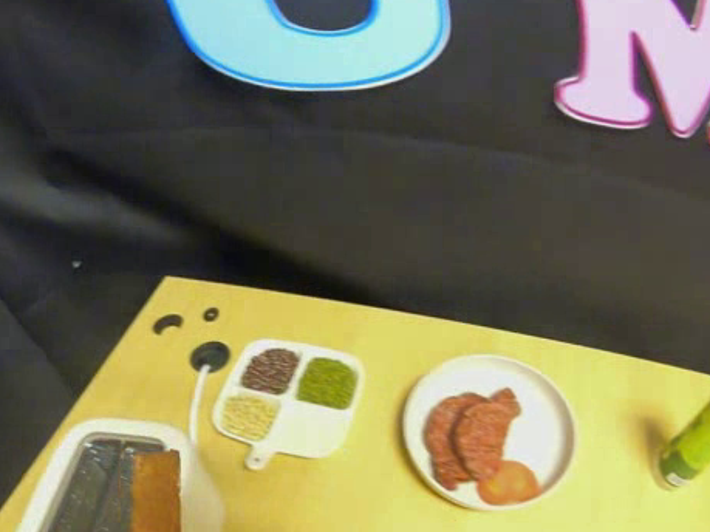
What is the depth value of the spot at (x=22, y=16)? [millimetres]
Maybe 499 mm.
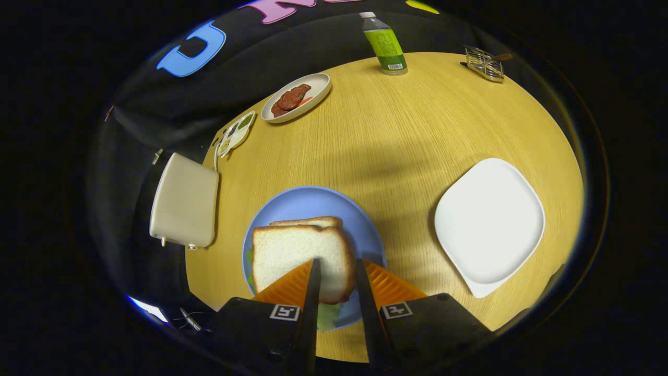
What is the depth value of the spot at (x=469, y=161)? [millimetres]
Maybe 167 mm.
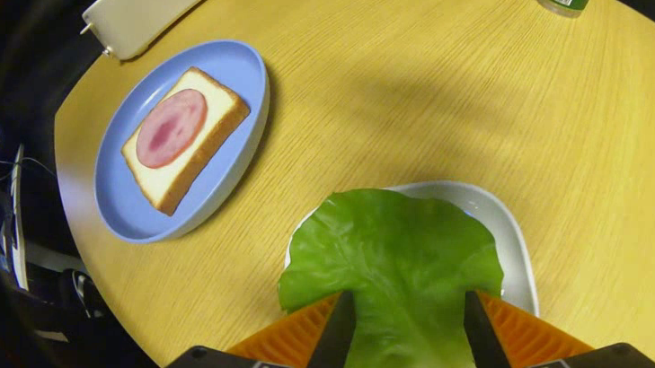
What is the depth value of the spot at (x=492, y=84)? [millimetres]
Maybe 194 mm.
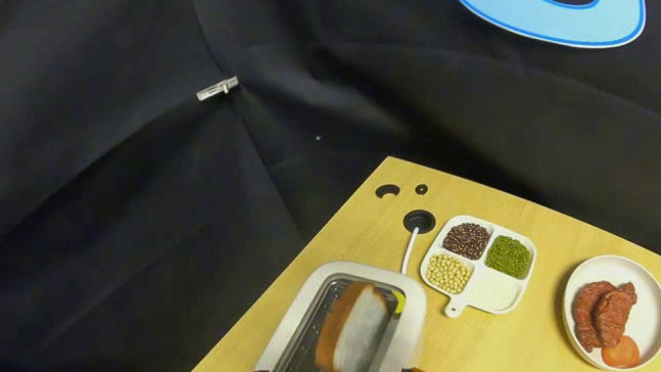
What is the depth value of the spot at (x=337, y=303)? [millimetres]
Maybe 238 mm.
